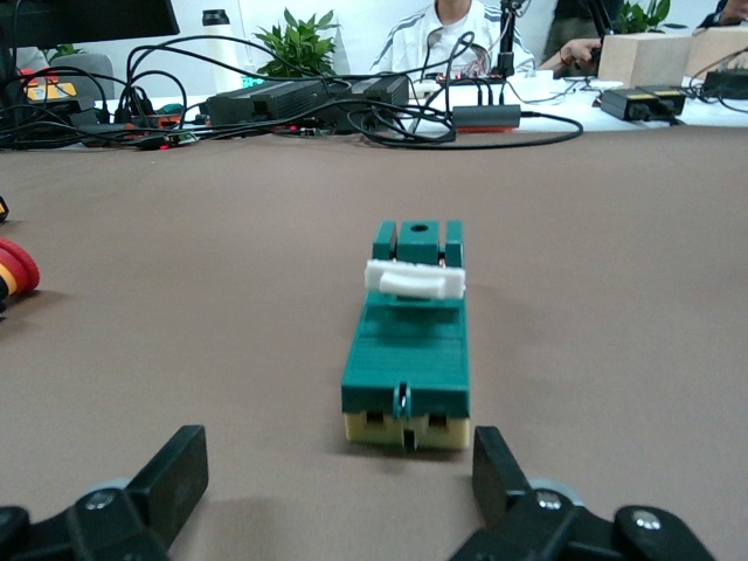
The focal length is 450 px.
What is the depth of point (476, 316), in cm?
23.0
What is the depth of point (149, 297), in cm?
27.0
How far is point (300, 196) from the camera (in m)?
0.416
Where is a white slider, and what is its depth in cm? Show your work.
Position in the image: (390, 277)
Endpoints: (364, 275), (464, 285)
Apparent size = sqrt((464 - 364)^2 + (285 - 275)^2) = 100 px
Physical size: about 3.8 cm
Depth = focal length * physical size / apparent size = 450 * 3.8 / 100 = 17.1 cm
